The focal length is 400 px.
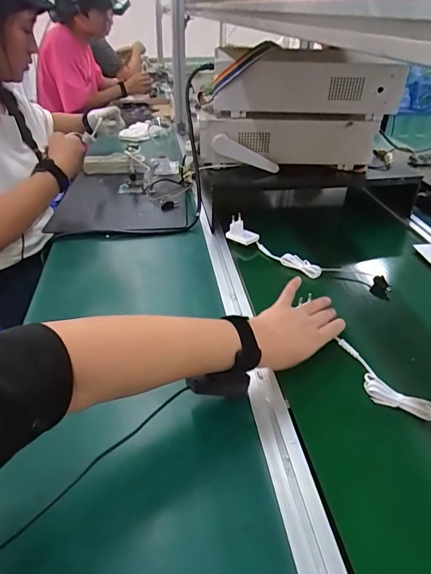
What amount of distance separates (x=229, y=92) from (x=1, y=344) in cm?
67.8

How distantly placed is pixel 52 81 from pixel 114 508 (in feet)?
6.96

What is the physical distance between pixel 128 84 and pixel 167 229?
1.49 meters

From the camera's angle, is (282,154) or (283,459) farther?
(282,154)

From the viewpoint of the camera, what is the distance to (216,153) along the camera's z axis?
84.2 centimetres

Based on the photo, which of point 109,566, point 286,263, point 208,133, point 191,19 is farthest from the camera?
point 191,19

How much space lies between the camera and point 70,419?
15.80 inches

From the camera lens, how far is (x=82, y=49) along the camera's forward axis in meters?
1.90

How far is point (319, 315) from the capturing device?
0.54 metres

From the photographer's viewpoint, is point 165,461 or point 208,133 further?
point 208,133

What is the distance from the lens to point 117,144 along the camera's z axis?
1.24 meters

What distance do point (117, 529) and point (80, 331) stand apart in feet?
0.67

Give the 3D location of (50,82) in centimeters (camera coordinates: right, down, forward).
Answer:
(-81.3, -101.0, 197.3)

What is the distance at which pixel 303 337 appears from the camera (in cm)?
49.3

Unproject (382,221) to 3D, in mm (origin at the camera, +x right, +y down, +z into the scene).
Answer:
(500, -198, 1199)

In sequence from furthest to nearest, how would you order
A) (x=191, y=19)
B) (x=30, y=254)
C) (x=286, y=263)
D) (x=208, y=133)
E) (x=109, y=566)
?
(x=191, y=19), (x=30, y=254), (x=208, y=133), (x=286, y=263), (x=109, y=566)

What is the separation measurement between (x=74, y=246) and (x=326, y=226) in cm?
78.2

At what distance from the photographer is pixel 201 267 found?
30.63 inches

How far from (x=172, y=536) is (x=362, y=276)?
1.696 ft

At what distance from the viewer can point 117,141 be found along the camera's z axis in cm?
122.7

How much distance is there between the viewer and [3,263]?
1.00 m

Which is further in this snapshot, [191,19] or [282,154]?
[191,19]

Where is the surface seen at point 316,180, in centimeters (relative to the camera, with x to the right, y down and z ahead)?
(22.2, -23.5, 88.3)
